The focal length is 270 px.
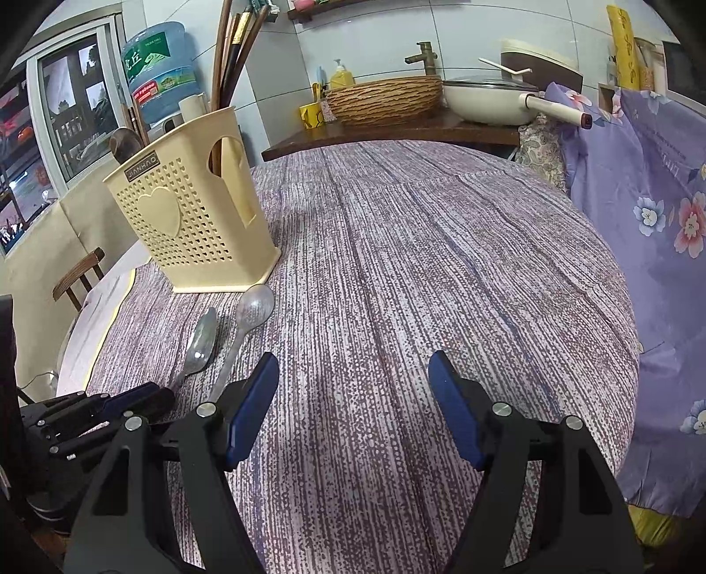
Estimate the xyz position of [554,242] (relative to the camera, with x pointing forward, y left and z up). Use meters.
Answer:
(0.201, -0.187, 0.040)

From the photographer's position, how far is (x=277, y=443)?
12.8cm

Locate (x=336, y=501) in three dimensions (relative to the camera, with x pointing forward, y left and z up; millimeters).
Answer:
(100, 8, -104)

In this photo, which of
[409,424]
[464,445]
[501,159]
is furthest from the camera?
[501,159]

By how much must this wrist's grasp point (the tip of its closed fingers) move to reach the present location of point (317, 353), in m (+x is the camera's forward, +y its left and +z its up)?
(0.042, 0.025, -0.007)

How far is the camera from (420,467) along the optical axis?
105 millimetres

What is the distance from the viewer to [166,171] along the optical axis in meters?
0.154

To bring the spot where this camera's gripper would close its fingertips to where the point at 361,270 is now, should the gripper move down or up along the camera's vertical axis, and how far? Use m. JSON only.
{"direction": "up", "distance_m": 0.049}

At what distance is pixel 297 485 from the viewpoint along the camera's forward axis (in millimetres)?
108

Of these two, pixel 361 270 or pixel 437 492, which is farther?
pixel 361 270

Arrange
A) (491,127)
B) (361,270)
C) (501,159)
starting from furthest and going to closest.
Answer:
(491,127) > (501,159) > (361,270)

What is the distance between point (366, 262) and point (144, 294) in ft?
0.949

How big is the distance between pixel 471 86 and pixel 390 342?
0.663 m

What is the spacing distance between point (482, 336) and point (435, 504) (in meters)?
0.102

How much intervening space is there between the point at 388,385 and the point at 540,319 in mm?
109

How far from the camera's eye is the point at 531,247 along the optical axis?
0.202 meters

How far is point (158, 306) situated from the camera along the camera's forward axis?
24.8cm

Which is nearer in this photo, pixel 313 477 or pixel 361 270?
pixel 313 477

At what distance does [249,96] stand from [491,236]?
3.027ft

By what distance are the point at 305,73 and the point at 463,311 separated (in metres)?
1.257

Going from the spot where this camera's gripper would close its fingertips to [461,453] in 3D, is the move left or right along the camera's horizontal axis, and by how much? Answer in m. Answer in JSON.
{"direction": "right", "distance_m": 0.033}

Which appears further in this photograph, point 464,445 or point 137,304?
point 137,304

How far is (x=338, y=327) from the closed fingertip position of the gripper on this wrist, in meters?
0.056

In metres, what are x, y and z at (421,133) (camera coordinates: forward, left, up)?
(0.609, -0.174, 0.393)

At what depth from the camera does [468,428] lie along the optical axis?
70mm

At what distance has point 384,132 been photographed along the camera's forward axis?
64.0 cm

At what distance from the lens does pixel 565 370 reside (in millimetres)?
117
